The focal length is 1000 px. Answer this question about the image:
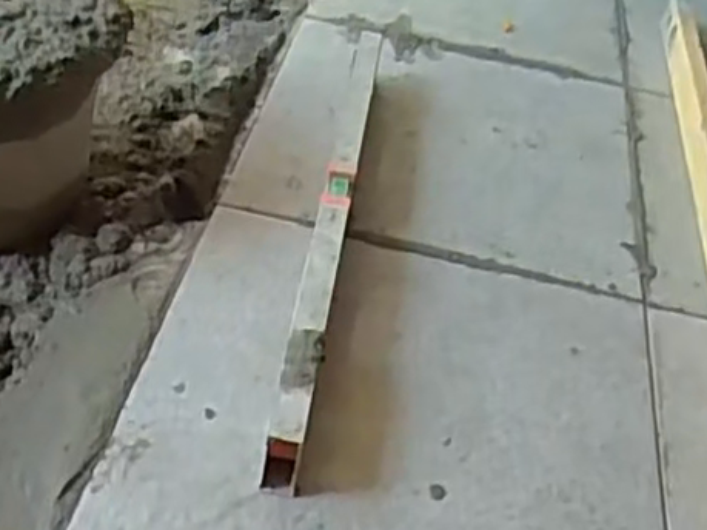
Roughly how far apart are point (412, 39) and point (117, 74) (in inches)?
14.23

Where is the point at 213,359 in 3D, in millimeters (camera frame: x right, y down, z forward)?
(-109, 73, 772)

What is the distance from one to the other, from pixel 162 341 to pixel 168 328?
0.015m

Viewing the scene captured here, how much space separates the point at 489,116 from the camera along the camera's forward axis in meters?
1.116

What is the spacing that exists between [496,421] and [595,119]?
0.498 m

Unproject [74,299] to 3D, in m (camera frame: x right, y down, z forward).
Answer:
(-0.229, 0.028, 0.814)

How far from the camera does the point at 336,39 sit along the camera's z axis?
1200mm

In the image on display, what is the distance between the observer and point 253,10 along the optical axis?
4.171 ft

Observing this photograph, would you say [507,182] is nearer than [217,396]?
No

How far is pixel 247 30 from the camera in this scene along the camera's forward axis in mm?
1215

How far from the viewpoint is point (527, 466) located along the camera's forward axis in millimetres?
744

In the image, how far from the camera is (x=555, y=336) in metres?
0.859

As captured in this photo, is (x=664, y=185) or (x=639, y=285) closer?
(x=639, y=285)

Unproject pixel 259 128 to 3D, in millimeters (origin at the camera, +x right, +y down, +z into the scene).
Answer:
(-98, -143, 1044)

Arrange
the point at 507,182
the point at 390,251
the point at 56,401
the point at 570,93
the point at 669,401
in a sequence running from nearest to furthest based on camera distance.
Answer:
the point at 56,401 → the point at 669,401 → the point at 390,251 → the point at 507,182 → the point at 570,93

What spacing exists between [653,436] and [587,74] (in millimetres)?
585

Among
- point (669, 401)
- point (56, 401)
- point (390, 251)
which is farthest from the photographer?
point (390, 251)

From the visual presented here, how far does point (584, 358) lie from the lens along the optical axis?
842 mm

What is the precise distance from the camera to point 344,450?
726 mm

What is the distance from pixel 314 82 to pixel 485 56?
24.1cm

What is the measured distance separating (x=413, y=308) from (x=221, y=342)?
0.172 m

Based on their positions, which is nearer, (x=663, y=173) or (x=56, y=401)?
(x=56, y=401)

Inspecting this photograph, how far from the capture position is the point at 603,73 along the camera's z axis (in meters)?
1.243
